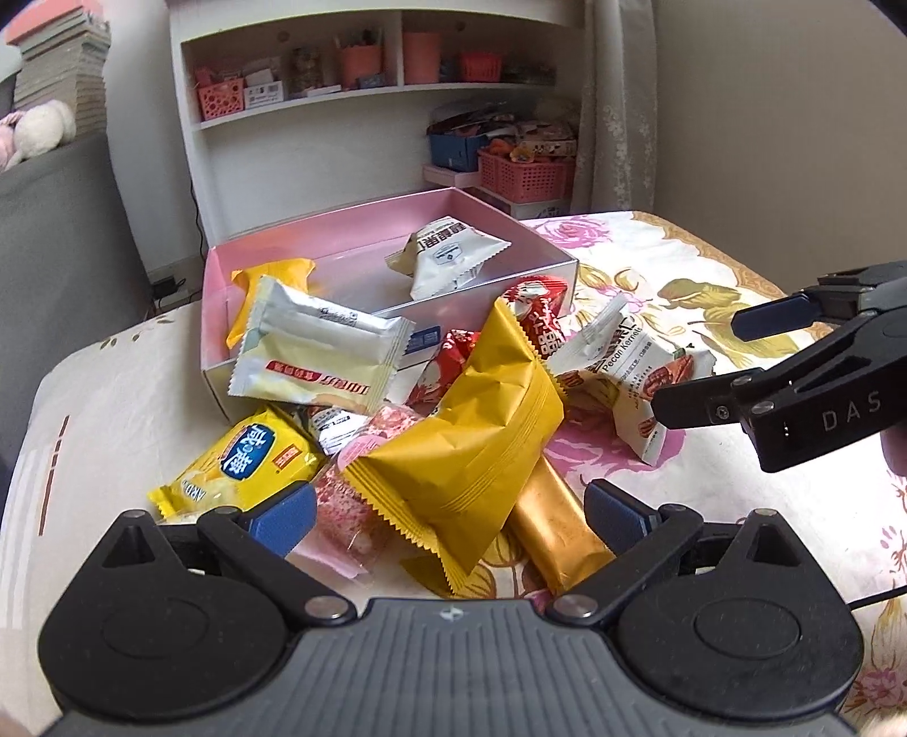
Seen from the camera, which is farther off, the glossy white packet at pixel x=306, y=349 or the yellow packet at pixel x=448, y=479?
the glossy white packet
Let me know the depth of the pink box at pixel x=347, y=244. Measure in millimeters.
386 mm
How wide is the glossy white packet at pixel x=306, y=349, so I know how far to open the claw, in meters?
0.055 m
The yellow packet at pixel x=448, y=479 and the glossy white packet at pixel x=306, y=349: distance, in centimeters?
10.6 cm
